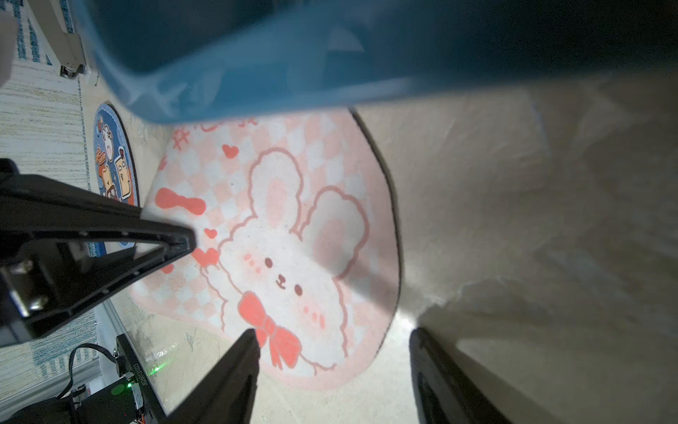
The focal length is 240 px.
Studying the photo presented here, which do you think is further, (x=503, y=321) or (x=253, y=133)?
(x=253, y=133)

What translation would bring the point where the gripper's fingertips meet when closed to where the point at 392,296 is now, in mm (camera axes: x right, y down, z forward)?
(24, -17, 5)

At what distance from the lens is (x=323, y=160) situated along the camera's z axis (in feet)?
0.352

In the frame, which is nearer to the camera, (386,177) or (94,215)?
(386,177)

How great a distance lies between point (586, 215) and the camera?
6.4 centimetres

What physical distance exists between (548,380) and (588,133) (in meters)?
0.069

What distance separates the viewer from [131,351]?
40.4cm

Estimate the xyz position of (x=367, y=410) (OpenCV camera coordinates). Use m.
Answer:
(0.016, 0.094, 0.120)

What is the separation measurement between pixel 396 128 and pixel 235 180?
0.323ft

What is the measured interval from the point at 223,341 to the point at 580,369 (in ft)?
0.710

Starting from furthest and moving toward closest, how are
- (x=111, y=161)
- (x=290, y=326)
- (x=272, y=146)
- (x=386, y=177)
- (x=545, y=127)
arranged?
(x=111, y=161) → (x=290, y=326) → (x=272, y=146) → (x=386, y=177) → (x=545, y=127)

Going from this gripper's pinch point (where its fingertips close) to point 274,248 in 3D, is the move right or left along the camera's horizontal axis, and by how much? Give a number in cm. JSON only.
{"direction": "left", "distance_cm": 3.5}

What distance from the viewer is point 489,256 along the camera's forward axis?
0.257 ft

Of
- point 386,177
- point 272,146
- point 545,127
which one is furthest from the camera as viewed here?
point 272,146

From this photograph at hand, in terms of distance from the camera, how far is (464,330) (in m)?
0.087

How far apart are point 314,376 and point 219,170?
5.04 inches

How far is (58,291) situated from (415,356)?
0.595 ft

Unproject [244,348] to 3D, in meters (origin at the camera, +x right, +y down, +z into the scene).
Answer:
(-0.031, 0.045, 0.083)

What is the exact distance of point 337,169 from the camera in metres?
0.105

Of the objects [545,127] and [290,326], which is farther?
[290,326]

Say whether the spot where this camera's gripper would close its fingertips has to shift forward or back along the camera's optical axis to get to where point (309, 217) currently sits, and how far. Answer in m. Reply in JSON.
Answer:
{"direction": "forward", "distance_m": 0.023}

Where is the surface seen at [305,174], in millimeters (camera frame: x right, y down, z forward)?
(-14, -16, 114)

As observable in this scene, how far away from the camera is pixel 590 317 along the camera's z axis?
67mm

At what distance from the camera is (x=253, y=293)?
15.5 centimetres

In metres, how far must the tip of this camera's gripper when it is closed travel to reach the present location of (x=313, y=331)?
0.040

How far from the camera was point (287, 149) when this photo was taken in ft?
0.384
